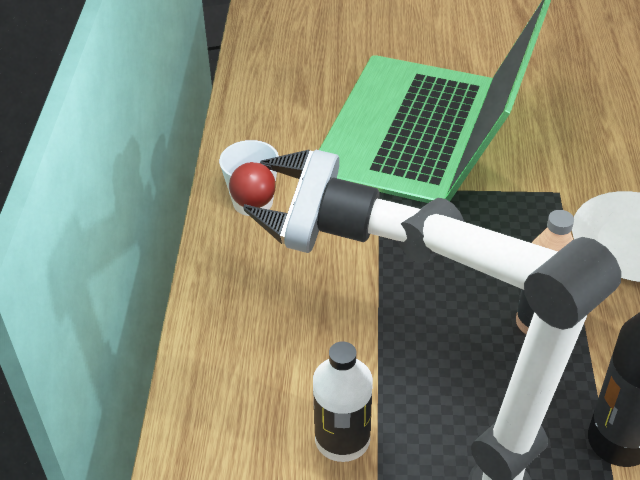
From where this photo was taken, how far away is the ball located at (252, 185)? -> 3.8 feet
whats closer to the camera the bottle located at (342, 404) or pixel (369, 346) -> the bottle located at (342, 404)
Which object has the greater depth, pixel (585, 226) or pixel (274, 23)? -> pixel (274, 23)
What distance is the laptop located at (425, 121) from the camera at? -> 5.2 feet
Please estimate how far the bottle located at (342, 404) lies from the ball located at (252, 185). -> 0.9 feet
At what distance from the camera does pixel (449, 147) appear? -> 5.0 feet
